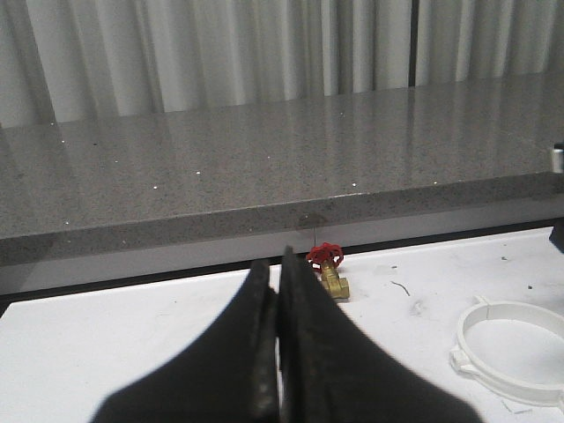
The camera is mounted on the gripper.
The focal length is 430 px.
Prompt: Does pixel x=192, y=345 lie beyond 4 cm of the camera?
Response: yes

Prompt: Length of the straight line joining pixel x=161, y=308 and pixel x=92, y=388? Measure in cm.
Response: approx. 12.5 cm

Prompt: Depth to pixel x=488, y=24, please. Measure in cm.
Response: approx. 117.1 cm

Prompt: Need depth of pixel x=519, y=330 from the camera. Measure in cm.
Response: approx. 46.8 cm

Prompt: which of pixel x=428, y=69 and pixel x=92, y=388 does the camera see from farther away
Response: pixel x=428, y=69

Prompt: How far away from the viewer does pixel x=161, y=308 sit? Measure in cm.
Response: approx. 54.9 cm

Prompt: Distance of pixel x=155, y=48 from the lens? Measure in cm.
Response: approx. 106.3 cm

Prompt: Pixel x=519, y=330 is how far from pixel x=155, y=48? Measure in cm.
Response: approx. 96.0 cm

